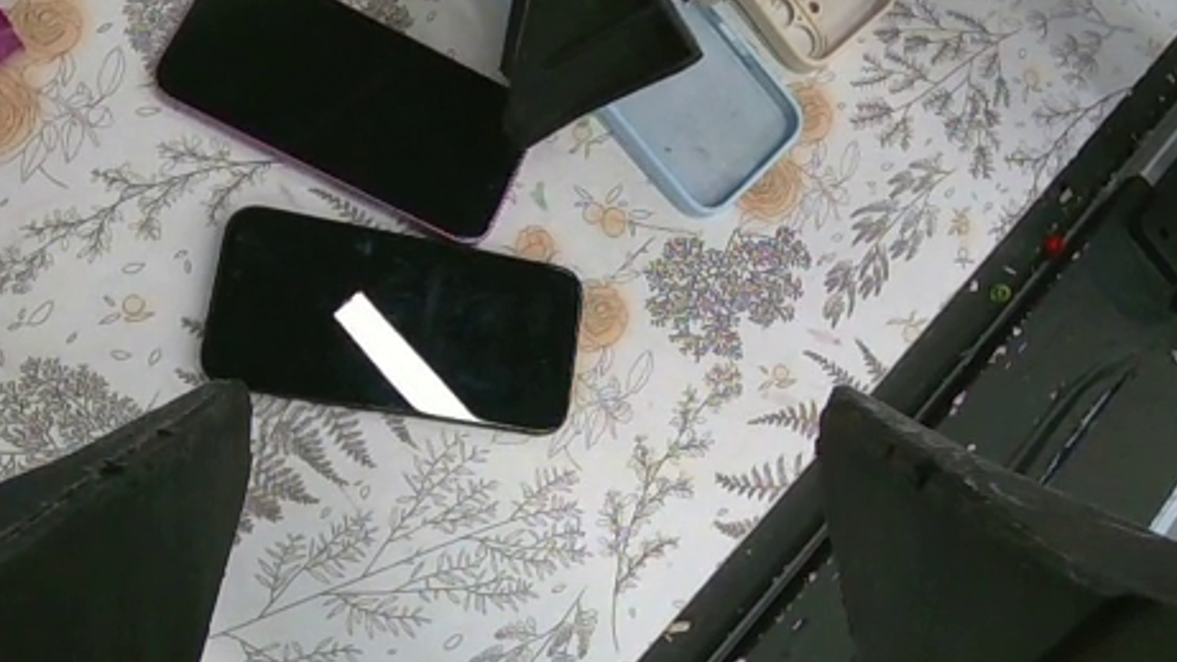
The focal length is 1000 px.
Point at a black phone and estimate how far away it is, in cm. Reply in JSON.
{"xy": [284, 65], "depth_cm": 40.0}
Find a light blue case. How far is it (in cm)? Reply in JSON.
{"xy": [708, 129], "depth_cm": 45.5}
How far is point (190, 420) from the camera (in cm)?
12.5
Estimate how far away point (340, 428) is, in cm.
39.1
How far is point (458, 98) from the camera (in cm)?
41.8
